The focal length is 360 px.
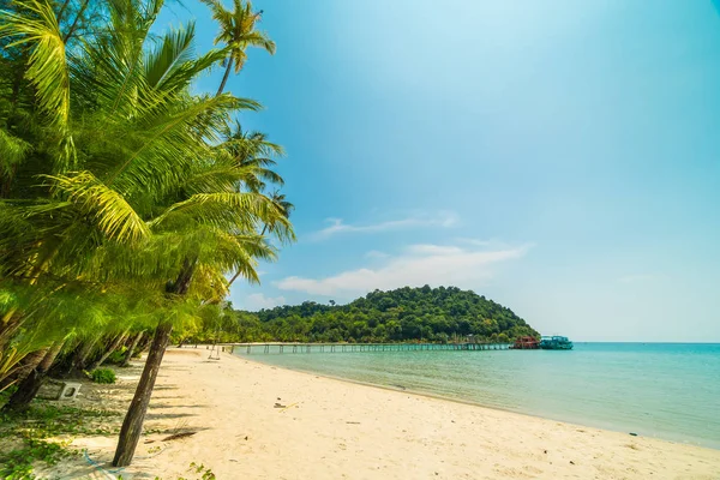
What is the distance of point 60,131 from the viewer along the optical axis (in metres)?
2.96

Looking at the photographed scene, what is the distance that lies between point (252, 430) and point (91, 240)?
6.17m

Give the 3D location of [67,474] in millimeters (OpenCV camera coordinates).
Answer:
(-3631, 2915, 4438)

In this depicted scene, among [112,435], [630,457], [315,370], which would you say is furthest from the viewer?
[315,370]

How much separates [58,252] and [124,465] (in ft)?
10.9

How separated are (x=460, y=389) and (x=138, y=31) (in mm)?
20638

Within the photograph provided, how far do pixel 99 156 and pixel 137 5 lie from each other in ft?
5.37

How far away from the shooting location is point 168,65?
3.77 meters

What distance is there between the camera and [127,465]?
16.2 feet

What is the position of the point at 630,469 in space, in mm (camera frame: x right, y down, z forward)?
(5236, 4447, 6910)

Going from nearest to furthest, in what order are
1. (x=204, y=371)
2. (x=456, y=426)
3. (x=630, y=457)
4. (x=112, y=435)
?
(x=112, y=435)
(x=630, y=457)
(x=456, y=426)
(x=204, y=371)

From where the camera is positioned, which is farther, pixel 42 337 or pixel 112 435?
pixel 112 435

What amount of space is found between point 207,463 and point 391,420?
5672mm

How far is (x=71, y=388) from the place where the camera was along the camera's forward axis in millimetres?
8992

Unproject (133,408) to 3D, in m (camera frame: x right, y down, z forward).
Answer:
(-3.19, 2.38, 5.04)

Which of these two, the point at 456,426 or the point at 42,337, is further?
the point at 456,426

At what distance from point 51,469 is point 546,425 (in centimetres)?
1169

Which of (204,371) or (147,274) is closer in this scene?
(147,274)

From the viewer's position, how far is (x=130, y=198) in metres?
3.83

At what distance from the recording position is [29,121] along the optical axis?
10.4ft

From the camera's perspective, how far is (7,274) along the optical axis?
3447 millimetres

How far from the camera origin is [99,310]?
3.75 m

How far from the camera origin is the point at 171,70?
3781 millimetres
